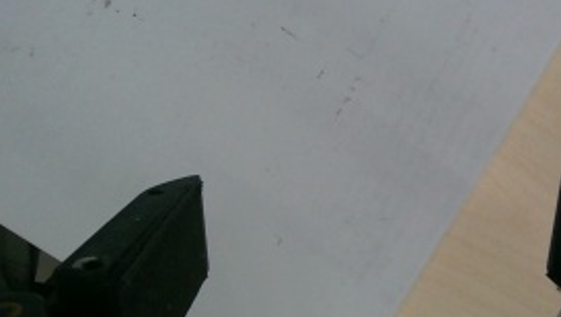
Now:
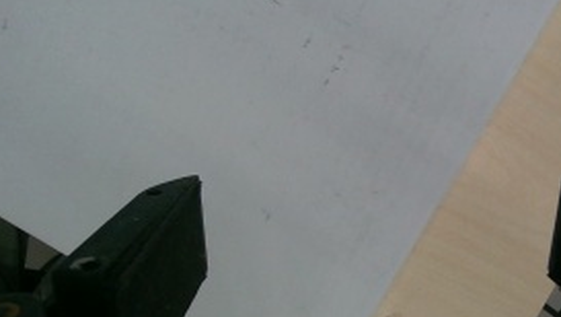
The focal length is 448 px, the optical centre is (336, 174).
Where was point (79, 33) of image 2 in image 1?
[102, 61]
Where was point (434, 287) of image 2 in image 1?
[440, 312]
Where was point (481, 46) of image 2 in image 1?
[489, 80]
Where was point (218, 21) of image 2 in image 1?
[236, 52]
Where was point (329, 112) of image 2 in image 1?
[341, 141]
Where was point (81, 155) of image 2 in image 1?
[100, 178]
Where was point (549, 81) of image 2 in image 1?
[554, 113]
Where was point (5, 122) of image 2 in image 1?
[28, 145]
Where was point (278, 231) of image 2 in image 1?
[289, 255]
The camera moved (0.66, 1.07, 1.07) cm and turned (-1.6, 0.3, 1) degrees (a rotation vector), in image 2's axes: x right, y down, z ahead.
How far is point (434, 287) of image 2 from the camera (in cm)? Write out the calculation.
In image 1: (440, 312)
Lens distortion: small
With the camera's turn undone = (440, 312) rotated by (1.6, -0.3, -1) degrees = (439, 296)
Disparity in y = 296 − 287 = 9 px, too small to triangulate
Depth ≈ 34.9 cm
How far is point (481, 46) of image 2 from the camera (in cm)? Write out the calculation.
In image 1: (489, 80)
Lens distortion: small
With the camera's turn undone = (489, 80) rotated by (1.6, -0.3, -1) degrees = (486, 64)
Disparity in y = 64 − 46 = 18 px
Pixels from centre = 64 − 174 = -110 px
Depth = (focal length × move down − pixels from centre × move ahead) ÷ disparity = (448 × 1.07 − (-110) × 1.07) ÷ 18 = (479.36 − (-117.7)) ÷ 18 = 597.06 ÷ 18 = 33.2 cm
